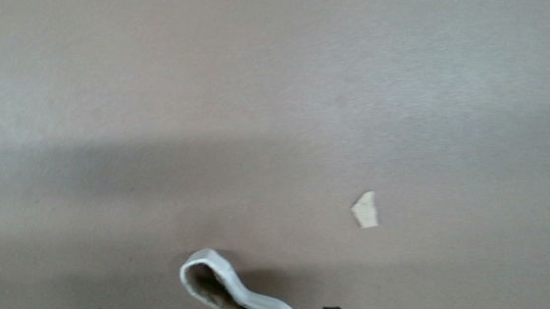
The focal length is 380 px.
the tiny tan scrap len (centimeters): 1.7
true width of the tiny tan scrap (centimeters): 1.2
